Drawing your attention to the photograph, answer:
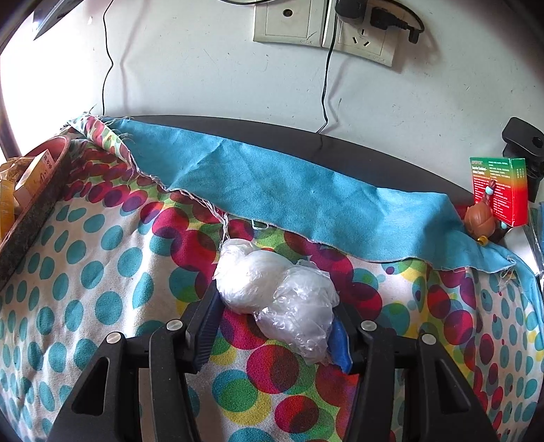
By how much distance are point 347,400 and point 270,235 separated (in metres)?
0.110

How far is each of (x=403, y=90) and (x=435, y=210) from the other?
0.154 meters

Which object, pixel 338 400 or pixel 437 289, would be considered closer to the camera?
pixel 338 400

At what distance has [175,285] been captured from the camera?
0.111 meters

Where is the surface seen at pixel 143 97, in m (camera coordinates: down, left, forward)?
(-0.219, 0.224, 0.281)

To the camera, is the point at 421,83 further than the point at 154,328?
Yes

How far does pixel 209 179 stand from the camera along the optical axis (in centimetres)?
17.3

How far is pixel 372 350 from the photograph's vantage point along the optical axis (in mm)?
60

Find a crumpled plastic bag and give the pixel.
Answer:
[276,296]

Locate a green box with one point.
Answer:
(500, 188)

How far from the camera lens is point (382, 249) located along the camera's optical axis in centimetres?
13.1

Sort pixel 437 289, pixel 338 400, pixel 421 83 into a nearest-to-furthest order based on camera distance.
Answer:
1. pixel 338 400
2. pixel 437 289
3. pixel 421 83

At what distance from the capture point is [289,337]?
84 millimetres

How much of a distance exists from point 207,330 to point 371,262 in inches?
4.23

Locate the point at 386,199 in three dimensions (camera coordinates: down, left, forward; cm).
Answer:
(-1.9, -9.6, 16.3)

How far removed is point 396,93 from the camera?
18.5 cm

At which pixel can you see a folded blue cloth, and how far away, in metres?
[290,191], 0.170 metres

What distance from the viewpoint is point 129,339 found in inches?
2.59

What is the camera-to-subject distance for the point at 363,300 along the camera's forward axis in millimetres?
112

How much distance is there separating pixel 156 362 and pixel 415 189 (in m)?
0.251
